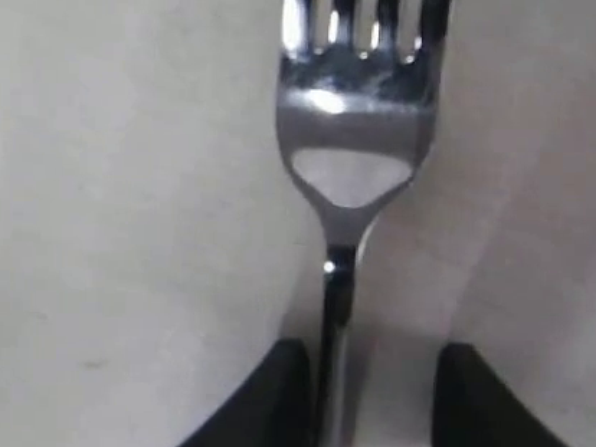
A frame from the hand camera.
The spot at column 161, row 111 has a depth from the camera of 11.3 cm.
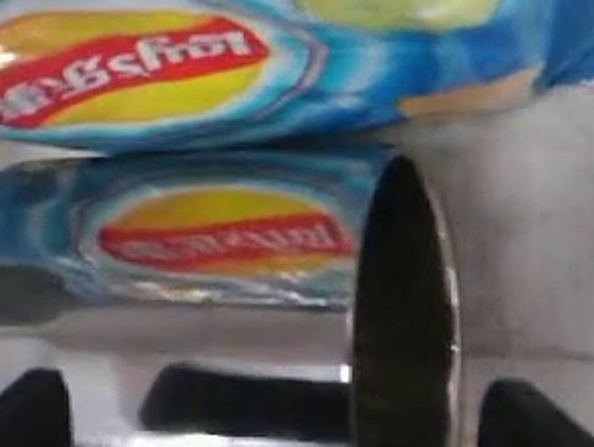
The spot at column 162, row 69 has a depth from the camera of 12.8 cm.
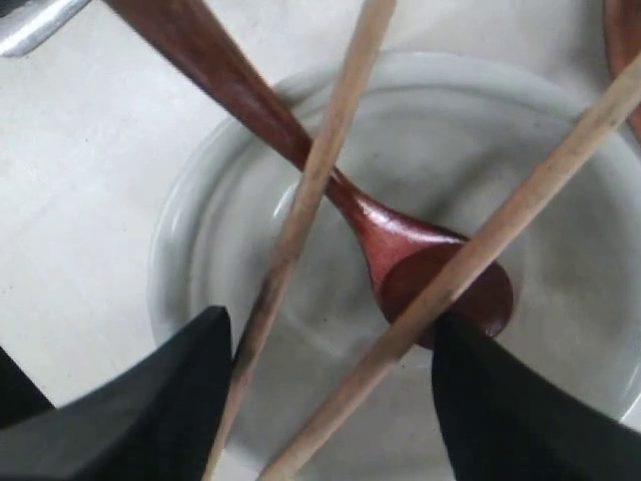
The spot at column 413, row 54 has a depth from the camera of 10.9 cm.
